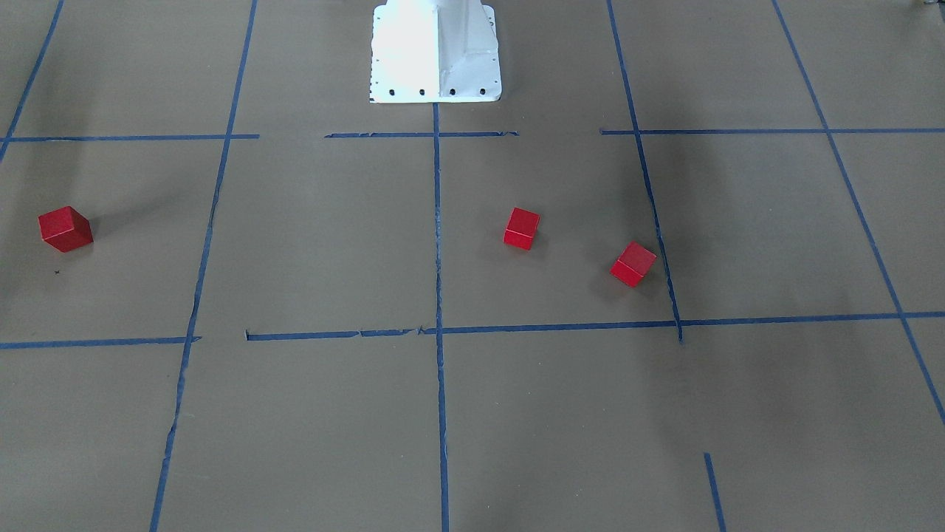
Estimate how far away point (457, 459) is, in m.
0.753
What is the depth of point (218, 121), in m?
0.983
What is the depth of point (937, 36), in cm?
118.0
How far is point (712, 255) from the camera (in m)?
0.918
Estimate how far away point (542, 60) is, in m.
1.083
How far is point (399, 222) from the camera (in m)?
0.918
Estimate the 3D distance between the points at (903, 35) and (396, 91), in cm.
118.4
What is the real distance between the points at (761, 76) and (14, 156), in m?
1.485
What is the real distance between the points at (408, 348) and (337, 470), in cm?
20.6
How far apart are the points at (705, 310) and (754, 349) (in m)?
0.097
